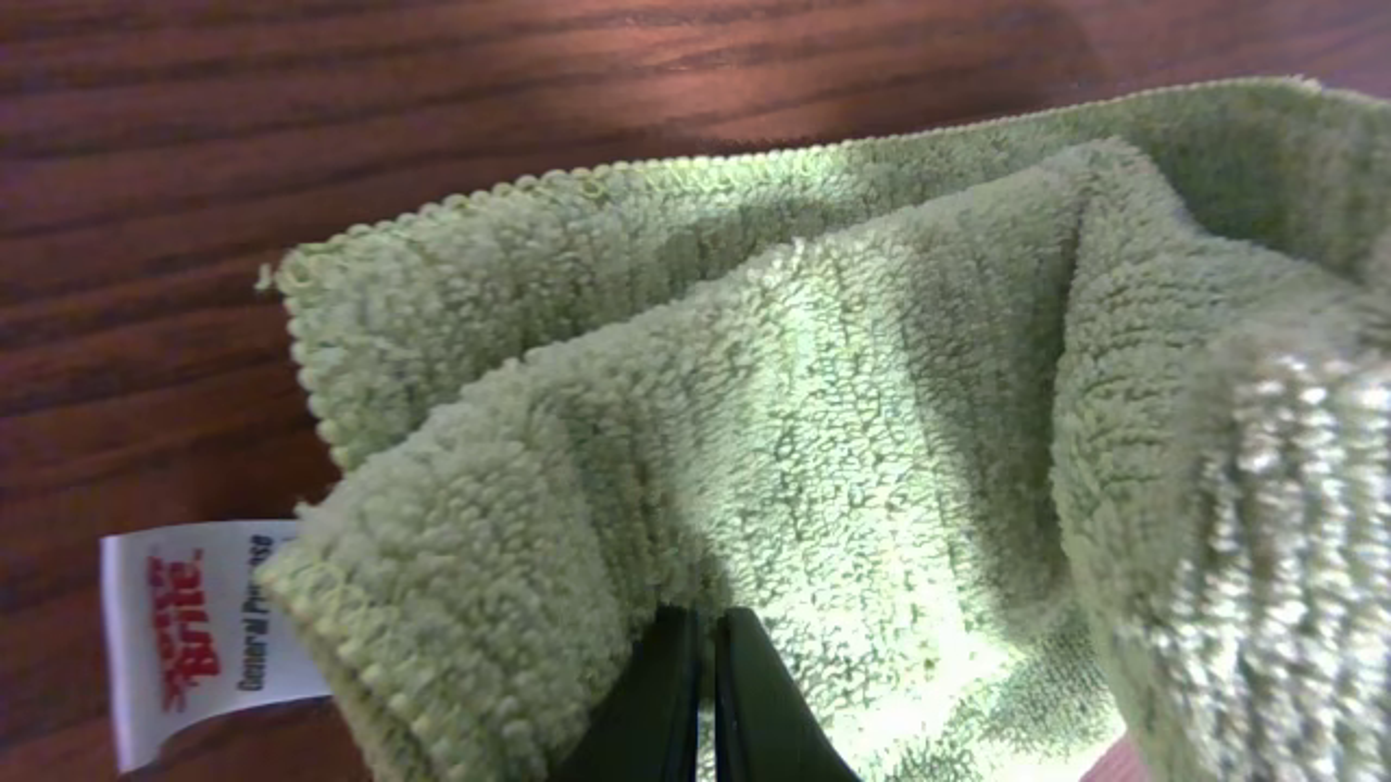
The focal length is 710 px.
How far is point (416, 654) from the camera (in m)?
0.064
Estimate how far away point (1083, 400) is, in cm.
8.8
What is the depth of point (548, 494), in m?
0.074
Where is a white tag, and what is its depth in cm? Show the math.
Location: (205, 652)
Edges: (188, 527), (220, 713)
Span in the image = √((220 − 188)² + (713 − 527)²) = 189 px
Actual span ≈ 2.1 cm
Distance from the camera = focal length × actual span ÷ span in the image = 710 × 2.1 ÷ 189 = 7.9 cm
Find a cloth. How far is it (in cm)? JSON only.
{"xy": [929, 392], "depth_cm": 10.0}
